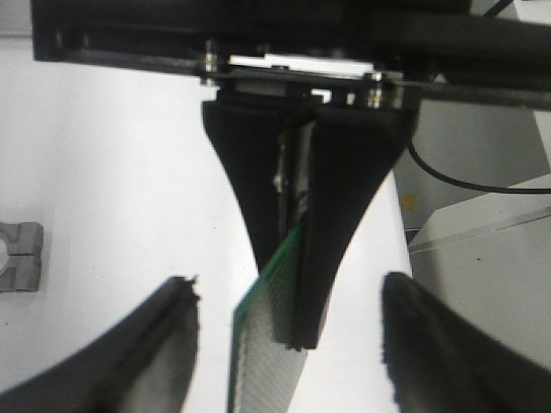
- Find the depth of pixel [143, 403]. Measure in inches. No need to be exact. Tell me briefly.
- The distance from the camera to pixel [143, 403] is 3 inches.
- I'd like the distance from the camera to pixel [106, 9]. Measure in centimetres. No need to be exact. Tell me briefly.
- In this image, the depth of pixel [106, 9] is roughly 12 centimetres.
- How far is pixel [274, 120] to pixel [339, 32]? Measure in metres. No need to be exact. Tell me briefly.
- Taking depth into account, pixel [274, 120] and pixel [339, 32] are 0.03 metres apart.
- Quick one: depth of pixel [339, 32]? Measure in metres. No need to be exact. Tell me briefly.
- From the viewpoint of this photo, pixel [339, 32] is 0.11 metres away.
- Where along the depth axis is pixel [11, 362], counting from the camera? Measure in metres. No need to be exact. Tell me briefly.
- Pixel [11, 362] has a depth from the camera of 0.26 metres.
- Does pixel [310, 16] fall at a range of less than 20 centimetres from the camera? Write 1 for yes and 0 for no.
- 1
